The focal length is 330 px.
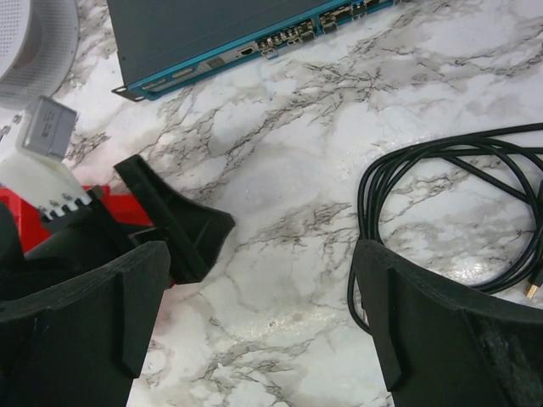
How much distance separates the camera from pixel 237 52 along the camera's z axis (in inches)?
13.65

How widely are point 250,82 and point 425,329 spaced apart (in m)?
0.336

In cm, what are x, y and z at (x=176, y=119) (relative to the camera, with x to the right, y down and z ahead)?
(-11.6, -10.1, 39.3)

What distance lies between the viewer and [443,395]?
0.076 metres

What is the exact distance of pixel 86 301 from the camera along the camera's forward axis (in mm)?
86

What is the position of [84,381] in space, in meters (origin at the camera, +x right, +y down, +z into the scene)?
(-0.049, 0.046, 0.085)

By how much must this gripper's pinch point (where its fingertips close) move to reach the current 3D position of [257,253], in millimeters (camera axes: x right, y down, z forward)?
(-12, 33, 219)

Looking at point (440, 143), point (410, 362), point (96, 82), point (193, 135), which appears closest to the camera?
point (410, 362)

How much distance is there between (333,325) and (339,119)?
21.4 centimetres

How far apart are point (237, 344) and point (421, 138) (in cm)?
29.5

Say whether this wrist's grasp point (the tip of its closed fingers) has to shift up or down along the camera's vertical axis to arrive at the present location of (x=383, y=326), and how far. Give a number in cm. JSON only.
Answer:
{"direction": "down", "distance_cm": 2.2}

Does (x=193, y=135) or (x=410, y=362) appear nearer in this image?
(x=410, y=362)

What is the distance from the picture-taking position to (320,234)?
35.0 cm

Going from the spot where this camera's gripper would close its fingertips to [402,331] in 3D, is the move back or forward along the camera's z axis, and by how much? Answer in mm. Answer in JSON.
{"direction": "back", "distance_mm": 51}

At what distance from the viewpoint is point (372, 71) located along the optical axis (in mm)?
334

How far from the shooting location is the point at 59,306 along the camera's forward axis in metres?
0.077

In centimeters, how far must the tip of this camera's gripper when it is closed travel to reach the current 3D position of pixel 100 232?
13.7

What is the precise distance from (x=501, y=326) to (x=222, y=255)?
0.340 m

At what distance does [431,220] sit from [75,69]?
0.469 metres

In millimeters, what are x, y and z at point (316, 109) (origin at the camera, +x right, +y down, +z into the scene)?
(44, -100, 349)

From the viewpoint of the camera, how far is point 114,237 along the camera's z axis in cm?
22.9

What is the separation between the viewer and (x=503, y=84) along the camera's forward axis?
0.992 ft

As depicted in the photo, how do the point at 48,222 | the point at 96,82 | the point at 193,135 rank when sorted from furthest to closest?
the point at 96,82 > the point at 193,135 > the point at 48,222

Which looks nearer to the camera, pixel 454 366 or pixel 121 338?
pixel 454 366

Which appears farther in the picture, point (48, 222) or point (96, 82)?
point (96, 82)

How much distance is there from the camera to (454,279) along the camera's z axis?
1.036 ft

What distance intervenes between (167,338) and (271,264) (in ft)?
0.537
